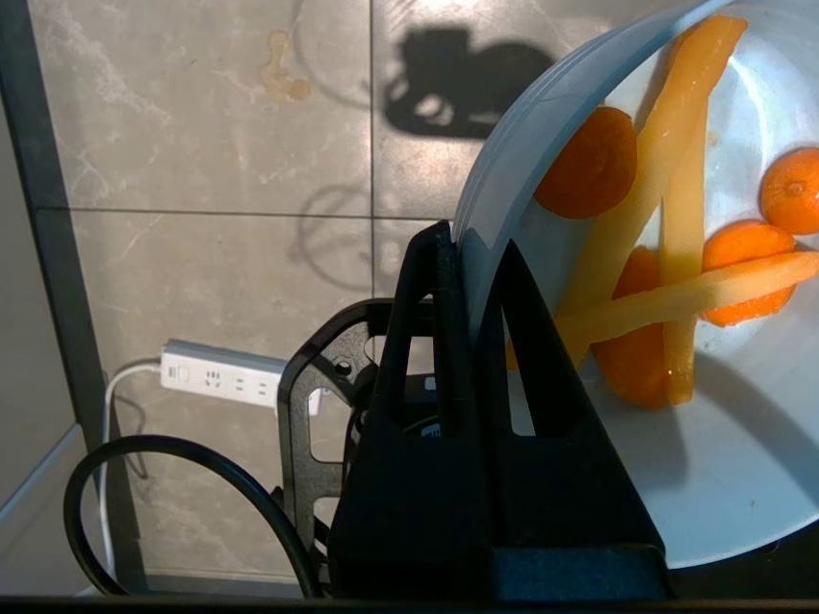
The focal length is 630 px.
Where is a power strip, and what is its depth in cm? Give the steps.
Position in the image: (223, 373)
Opposite edges: (215, 396), (225, 349)
Span in the image = √((225 - 215)² + (396 - 349)²) = 48 px
True span ≈ 6.3 cm
Distance from the camera = focal length × true span / span in the image = 630 × 6.3 / 48 = 82.7 cm
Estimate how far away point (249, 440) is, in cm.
88.8
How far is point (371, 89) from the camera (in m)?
0.688
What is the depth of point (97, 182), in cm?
74.5
